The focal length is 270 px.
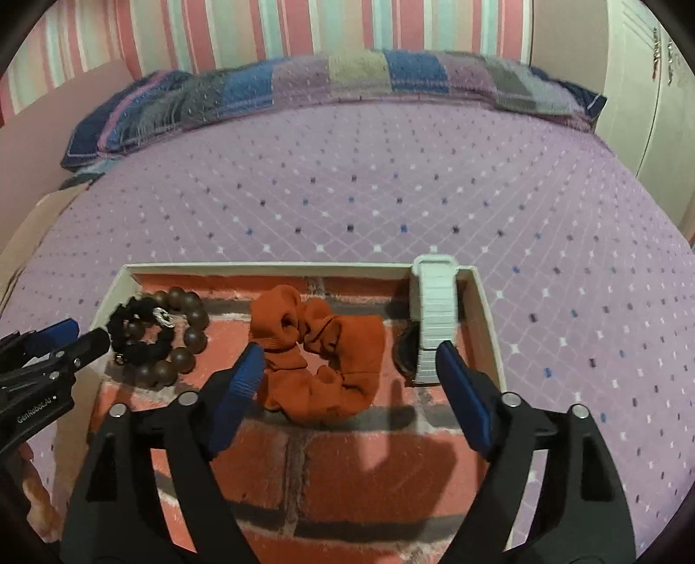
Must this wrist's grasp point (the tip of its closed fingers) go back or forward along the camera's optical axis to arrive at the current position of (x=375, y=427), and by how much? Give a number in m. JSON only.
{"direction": "forward", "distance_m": 0.019}

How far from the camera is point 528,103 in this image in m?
0.569

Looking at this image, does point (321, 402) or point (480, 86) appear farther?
point (480, 86)

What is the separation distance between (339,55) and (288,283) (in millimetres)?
758

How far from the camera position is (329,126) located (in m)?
0.487

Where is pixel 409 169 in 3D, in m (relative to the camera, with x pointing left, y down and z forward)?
(-0.086, -0.146, 0.339)

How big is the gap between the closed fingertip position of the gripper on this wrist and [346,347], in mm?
13

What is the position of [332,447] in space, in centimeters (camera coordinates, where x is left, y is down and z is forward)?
(0.9, 10.6, 14.1)

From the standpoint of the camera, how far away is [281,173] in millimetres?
355

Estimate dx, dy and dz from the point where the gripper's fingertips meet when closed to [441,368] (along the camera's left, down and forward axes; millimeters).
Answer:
(-38, 1, -28)

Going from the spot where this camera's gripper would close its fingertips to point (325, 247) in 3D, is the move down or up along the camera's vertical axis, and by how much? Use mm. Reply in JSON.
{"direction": "up", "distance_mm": 64}

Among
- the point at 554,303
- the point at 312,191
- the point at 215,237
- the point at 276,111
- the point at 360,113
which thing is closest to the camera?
the point at 554,303

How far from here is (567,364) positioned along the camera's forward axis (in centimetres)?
15.3

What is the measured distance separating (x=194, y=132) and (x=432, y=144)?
0.670 metres

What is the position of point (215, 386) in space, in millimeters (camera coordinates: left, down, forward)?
(44, 37, 77)

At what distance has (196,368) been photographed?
0.176 m

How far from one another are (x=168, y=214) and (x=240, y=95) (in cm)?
52.0

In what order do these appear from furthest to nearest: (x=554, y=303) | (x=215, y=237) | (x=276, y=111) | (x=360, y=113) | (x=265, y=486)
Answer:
(x=276, y=111)
(x=360, y=113)
(x=215, y=237)
(x=554, y=303)
(x=265, y=486)

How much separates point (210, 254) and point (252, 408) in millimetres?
169

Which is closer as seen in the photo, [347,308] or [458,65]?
[347,308]

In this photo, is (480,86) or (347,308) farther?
(480,86)

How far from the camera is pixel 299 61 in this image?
59.7 centimetres

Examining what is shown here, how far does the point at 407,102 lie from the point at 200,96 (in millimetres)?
637

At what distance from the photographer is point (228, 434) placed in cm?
7.0

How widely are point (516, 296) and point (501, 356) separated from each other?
61mm

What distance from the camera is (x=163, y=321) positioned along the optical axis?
0.606ft

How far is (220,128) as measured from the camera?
592 mm
